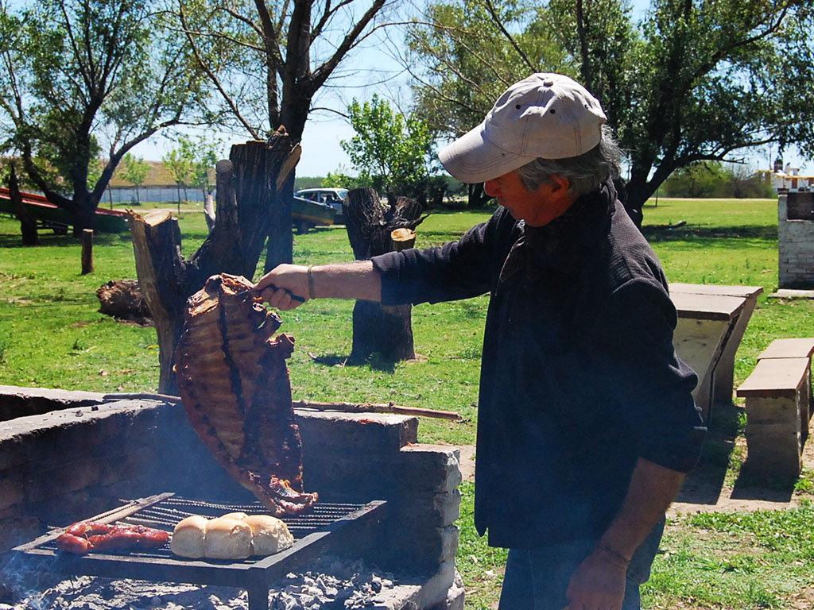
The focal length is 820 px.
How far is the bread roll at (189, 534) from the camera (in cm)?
256.2
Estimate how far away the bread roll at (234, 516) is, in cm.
266.7
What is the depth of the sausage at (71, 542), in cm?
255.3
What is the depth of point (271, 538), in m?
2.58
